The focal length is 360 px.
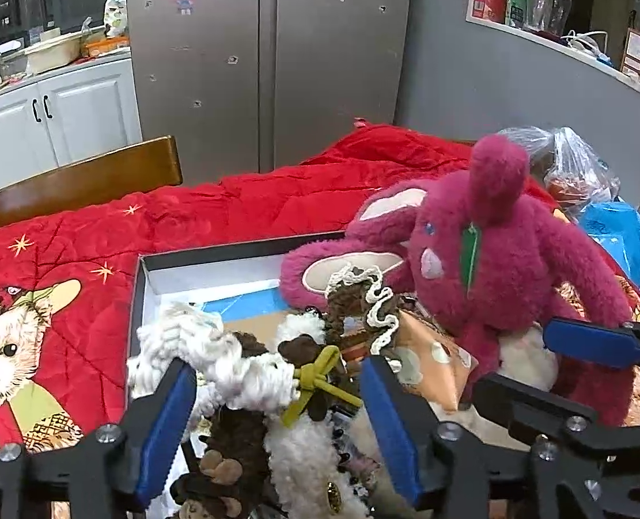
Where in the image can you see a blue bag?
(622, 236)

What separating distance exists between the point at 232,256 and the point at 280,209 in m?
0.113

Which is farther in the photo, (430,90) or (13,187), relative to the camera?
(430,90)

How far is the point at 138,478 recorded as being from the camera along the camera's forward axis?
58mm

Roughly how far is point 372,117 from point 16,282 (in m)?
1.220

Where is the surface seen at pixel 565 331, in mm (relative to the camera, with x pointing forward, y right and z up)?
(147, 127, -35)

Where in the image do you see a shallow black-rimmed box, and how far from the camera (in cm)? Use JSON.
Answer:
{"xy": [225, 250], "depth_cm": 24.7}

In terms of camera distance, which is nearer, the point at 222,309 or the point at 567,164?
the point at 222,309

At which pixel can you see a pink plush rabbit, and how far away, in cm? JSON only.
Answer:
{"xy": [502, 254], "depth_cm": 15.7}

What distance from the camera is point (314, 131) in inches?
46.80

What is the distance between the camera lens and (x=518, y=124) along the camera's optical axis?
805mm

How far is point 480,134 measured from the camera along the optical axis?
0.953 meters

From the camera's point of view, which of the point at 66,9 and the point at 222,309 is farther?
the point at 66,9

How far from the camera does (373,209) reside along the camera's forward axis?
0.244 metres

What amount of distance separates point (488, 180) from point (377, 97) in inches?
46.25

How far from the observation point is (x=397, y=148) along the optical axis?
43.7 centimetres

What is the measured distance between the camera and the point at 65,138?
3.894 ft

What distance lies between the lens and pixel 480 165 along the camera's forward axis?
141 millimetres

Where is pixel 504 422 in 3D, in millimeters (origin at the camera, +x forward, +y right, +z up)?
(109, 70, -59)

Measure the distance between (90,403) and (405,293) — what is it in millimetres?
212
